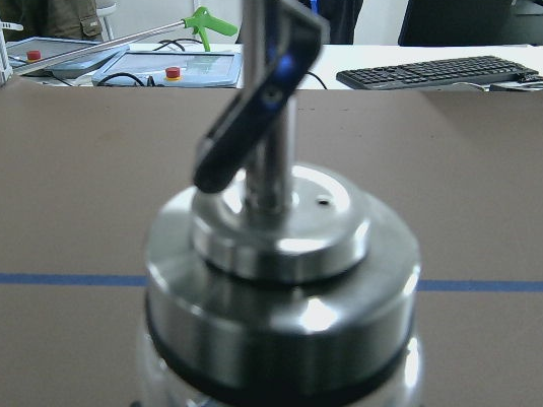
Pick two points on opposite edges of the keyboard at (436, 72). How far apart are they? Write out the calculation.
Physical size ≈ 43.6 cm
Endpoints: (337, 77), (529, 68)
Size in pixels = √((529 - 337)² + (77 - 68)²) = 192 px
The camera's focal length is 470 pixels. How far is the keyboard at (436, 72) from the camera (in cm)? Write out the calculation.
Distance from the camera = focal length · physical size / size in pixels = 470 · 43.6 / 192 = 106.7 cm
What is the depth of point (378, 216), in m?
0.093
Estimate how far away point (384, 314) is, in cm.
7.5
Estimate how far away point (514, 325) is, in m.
0.285
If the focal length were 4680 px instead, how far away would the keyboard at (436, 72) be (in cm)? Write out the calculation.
Distance from the camera = focal length · physical size / size in pixels = 4680 · 43.6 / 192 = 1062.8 cm
